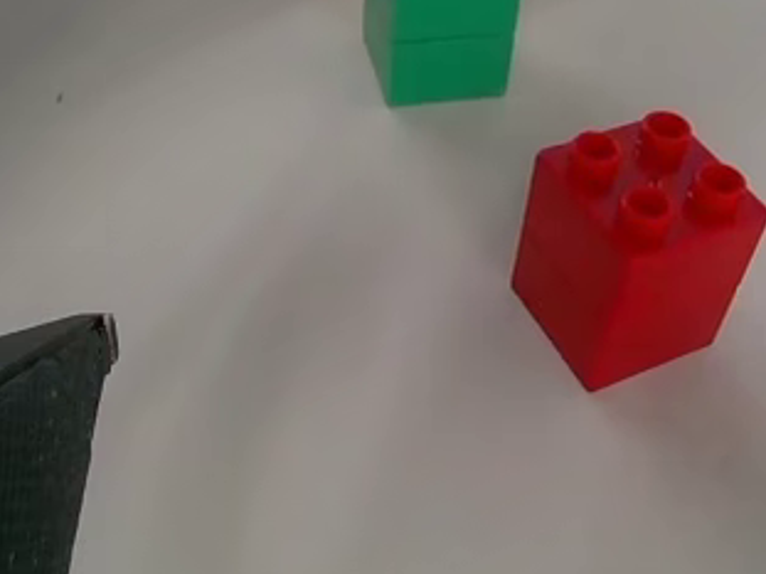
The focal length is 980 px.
how wide the red cube @ <644, 252> is? -> 0.050 metres.
the depth at the red cube @ <644, 252>? -> 0.169 metres.
